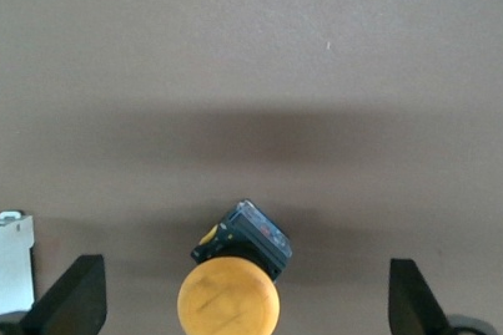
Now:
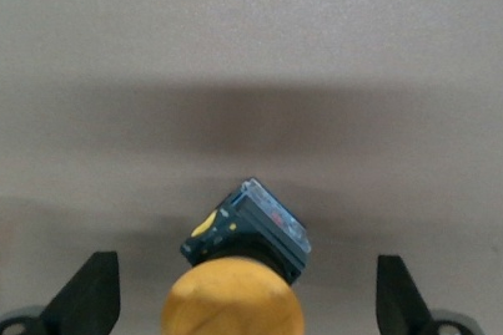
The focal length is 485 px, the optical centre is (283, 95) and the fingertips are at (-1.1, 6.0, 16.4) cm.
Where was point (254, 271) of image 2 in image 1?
[244, 265]
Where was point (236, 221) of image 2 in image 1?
[232, 232]
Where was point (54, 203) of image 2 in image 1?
[92, 221]
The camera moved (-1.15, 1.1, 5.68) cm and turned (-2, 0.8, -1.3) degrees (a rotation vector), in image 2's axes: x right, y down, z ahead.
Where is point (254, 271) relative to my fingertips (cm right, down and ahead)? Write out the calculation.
Match in image 1: (244, 265)
Lens distortion: small
Corrected for the turn = (244, 265) rotated by (2, -0.8, 1.3) degrees = (234, 245)
Parallax in y = 245 - 271 = -26 px
Pixels from centre = 245 - 95 = 150 px
Depth = (focal length * move down - pixels from centre * move ahead) / parallax = (485 * 1.1 - 150 * 5.68) / (-26) = (533.5 - 852) / (-26) = -318.5 / (-26) = 12.2 cm
Right of the camera = (x - centre x) * depth / focal length = (254 - 283) * 12.2 / 485 = -0.7 cm
Down from the camera = (y - centre y) * depth / focal length = (271 - 95) * 12.2 / 485 = 4.4 cm
Offset = (right, down, depth) - fingertips = (-0.7, 4.4, 12.2) - (-1.1, 6.0, 16.4) = (0.4, -1.6, -4.2) cm
Between the fingers? no
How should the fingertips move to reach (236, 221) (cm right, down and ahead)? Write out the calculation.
Match in image 1: (232, 232)
Lens distortion: small
Corrected for the turn = (232, 232) rotated by (2, -0.8, 1.3) degrees = (223, 213)
Parallax in x = 223 - 236 = -13 px
Pixels from centre = 223 - 283 = -60 px
Depth = (focal length * move right - pixels from centre * move ahead) / parallax = (485 * (-1.15) - (-60) * 5.68) / (-13) = (-557.75 - (-340.8)) / (-13) = -216.95 / (-13) = 16.7 cm
Right of the camera = (x - centre x) * depth / focal length = (236 - 283) * 16.7 / 485 = -1.6 cm
Down from the camera = (y - centre y) * depth / focal length = (221 - 95) * 16.7 / 485 = 4.3 cm
Offset = (right, down, depth) - fingertips = (-1.6, 4.3, 16.7) - (-1.1, 6.0, 16.4) = (-0.5, -1.7, 0.3) cm
Between the fingers? maybe
